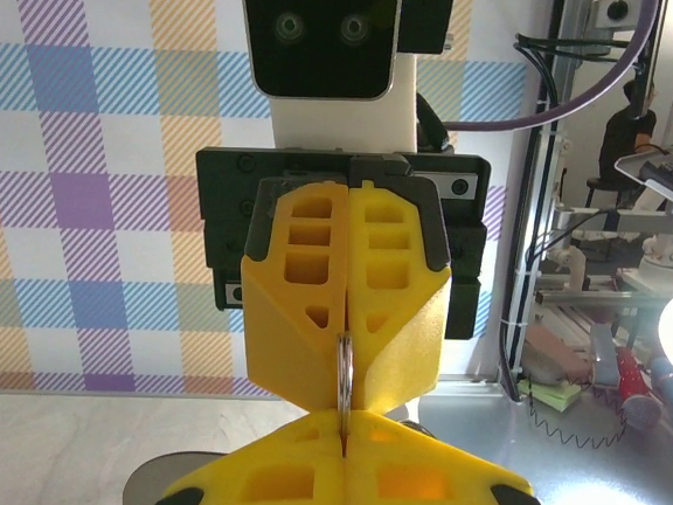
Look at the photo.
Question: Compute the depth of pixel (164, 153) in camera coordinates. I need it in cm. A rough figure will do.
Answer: 69

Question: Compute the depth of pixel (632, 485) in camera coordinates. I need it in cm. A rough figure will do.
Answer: 57

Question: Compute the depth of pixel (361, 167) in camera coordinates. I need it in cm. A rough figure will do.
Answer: 14

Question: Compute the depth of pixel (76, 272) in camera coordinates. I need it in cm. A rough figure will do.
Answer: 75

